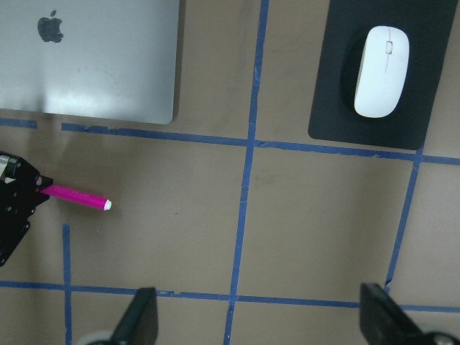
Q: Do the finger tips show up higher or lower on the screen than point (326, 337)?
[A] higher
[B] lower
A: [A]
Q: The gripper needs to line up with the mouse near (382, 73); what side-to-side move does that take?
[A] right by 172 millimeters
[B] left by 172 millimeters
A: [A]
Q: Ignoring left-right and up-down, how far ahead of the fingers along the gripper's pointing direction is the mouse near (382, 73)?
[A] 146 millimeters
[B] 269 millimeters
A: [B]
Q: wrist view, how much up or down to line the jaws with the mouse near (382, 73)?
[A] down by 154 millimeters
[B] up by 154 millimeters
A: [B]
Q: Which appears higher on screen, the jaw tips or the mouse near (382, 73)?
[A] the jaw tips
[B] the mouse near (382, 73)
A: [B]
